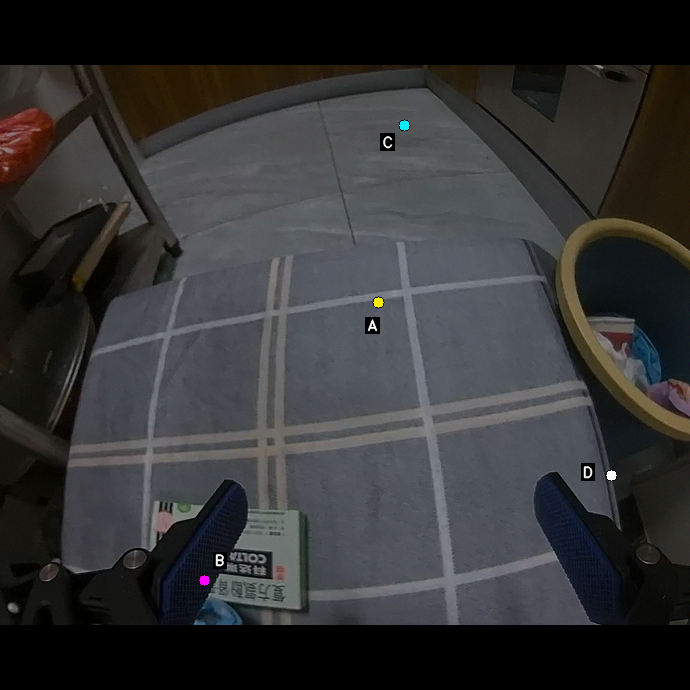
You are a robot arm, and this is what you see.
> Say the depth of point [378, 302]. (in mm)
Point [378, 302] sits 319 millimeters from the camera.
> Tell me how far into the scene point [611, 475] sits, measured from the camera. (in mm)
The z-distance from the camera to point [611, 475] is 202 millimeters.
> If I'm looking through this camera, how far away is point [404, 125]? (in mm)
Point [404, 125] appears at a camera distance of 972 millimeters.
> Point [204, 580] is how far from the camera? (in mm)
In this image, the depth of point [204, 580] is roughly 74 millimeters.
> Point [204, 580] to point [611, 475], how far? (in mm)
Straight-line distance, point [204, 580] to point [611, 475]: 272 millimeters.
